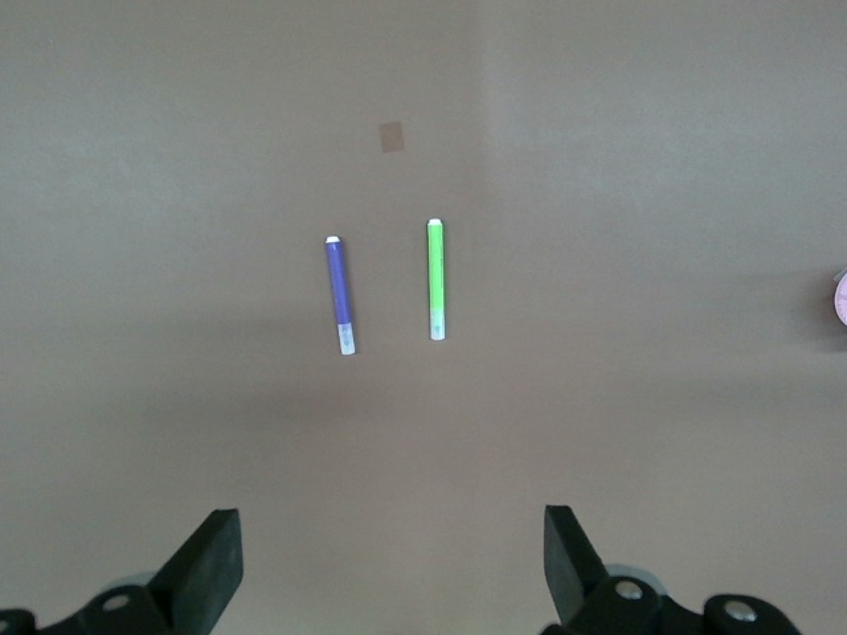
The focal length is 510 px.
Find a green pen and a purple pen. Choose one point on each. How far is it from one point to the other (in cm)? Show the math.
Green pen: at (433, 228), depth ≈ 55.3 cm
Purple pen: at (334, 244), depth ≈ 56.1 cm
Difference across the image ≈ 11.0 cm
Depth difference = 56.1 - 55.3 = 0.8 cm
Distance = sqrt(difference across the image^2 + depth difference^2) = sqrt(11.0^2 + 0.8^2) = 11.0 cm
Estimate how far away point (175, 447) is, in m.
0.618
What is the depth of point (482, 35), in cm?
52.0
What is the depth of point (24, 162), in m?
0.560
